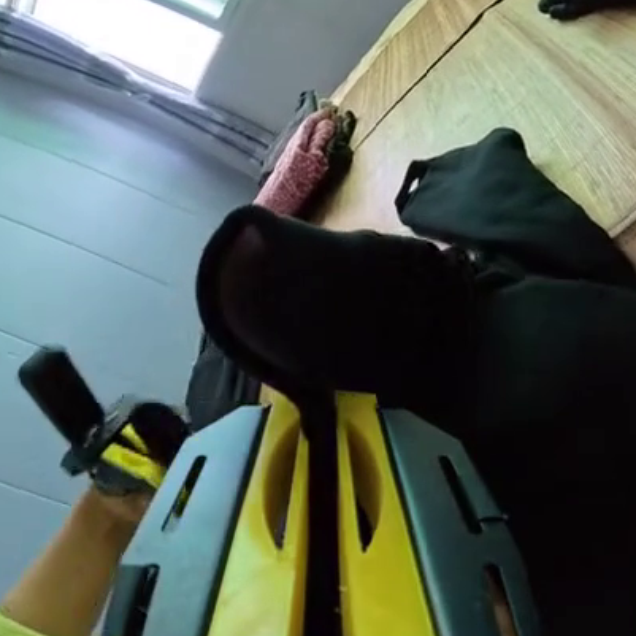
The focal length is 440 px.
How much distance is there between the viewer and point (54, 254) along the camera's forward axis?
189.1 centimetres

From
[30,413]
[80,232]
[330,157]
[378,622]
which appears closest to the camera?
[378,622]

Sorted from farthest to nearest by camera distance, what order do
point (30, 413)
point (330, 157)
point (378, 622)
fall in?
1. point (30, 413)
2. point (330, 157)
3. point (378, 622)

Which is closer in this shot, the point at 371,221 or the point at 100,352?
the point at 371,221

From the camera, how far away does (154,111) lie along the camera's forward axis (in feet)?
8.694

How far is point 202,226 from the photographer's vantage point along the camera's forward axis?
247.3cm

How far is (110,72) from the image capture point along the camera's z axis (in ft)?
8.127

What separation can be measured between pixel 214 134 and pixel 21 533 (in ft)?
7.972

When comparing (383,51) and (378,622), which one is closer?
(378,622)

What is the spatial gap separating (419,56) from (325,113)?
1.040 ft

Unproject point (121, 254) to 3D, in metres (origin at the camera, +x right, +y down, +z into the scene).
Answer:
(-0.964, -0.341, 2.088)

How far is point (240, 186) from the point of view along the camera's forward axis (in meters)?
2.832

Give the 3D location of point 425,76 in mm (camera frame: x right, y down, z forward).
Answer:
(225, -531, 891)

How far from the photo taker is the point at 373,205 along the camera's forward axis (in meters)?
0.799

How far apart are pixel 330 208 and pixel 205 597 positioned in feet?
3.331

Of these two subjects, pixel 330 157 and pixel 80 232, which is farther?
pixel 80 232

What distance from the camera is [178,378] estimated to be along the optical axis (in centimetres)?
187.3

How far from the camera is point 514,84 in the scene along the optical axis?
1.822ft

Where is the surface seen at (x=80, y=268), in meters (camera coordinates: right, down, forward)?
(-1.104, -0.268, 1.925)

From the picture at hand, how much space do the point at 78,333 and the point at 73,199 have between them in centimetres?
83.3

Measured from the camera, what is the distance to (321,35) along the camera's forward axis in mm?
2216

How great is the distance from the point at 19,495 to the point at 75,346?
649mm

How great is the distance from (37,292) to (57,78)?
5.656 feet
